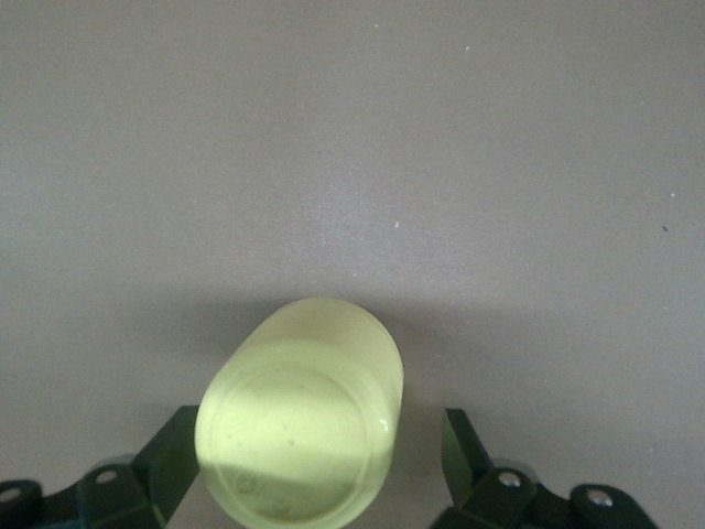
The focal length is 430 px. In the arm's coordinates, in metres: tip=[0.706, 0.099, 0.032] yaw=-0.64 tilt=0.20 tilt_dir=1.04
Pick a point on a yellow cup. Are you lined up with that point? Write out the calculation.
Yellow cup: pixel (301, 424)
Spot straight below the gripper: (327, 421)
Gap right in the image ≈ -0.002 m
Gap up in the image ≈ 0.013 m
Image right, in the arm's axes = (cos(yaw), sin(yaw)) = (cos(-0.64), sin(-0.64)) = (0.802, -0.597)
Image up, in the arm's axes = (-sin(yaw), cos(yaw)) = (0.597, 0.802)
Move = gap right × image right + gap up × image up = -0.002 × (0.802, -0.597) + 0.013 × (0.597, 0.802) = (0.006, 0.012) m
Target = tip + move = (0.706, 0.099) + (0.006, 0.012) = (0.712, 0.111) m
Distance to move = √(0.006² + 0.012²) = 0.013 m
Lined up (within 0.02 m)? 0.013 < 0.02, so yes
